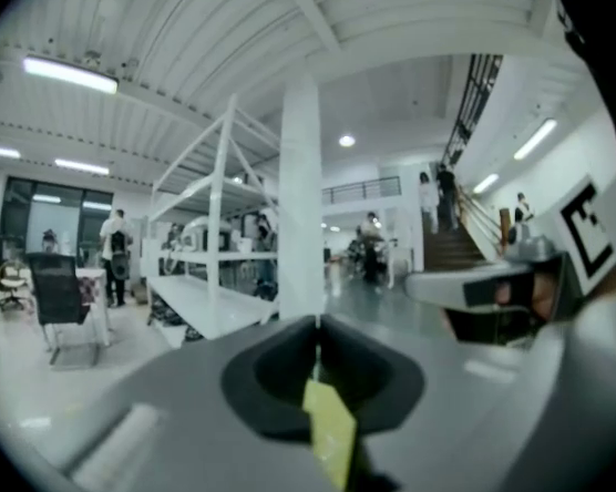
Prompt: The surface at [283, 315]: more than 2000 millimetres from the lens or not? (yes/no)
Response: No.

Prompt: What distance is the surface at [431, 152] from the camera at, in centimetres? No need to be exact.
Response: About 507 centimetres.

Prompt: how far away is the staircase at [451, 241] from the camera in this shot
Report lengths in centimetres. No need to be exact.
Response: About 288 centimetres.

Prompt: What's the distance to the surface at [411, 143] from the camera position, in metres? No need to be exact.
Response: About 5.06 metres.

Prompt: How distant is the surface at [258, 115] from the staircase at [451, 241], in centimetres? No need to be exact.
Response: About 418 centimetres.

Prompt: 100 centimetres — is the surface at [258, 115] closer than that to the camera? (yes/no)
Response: No.

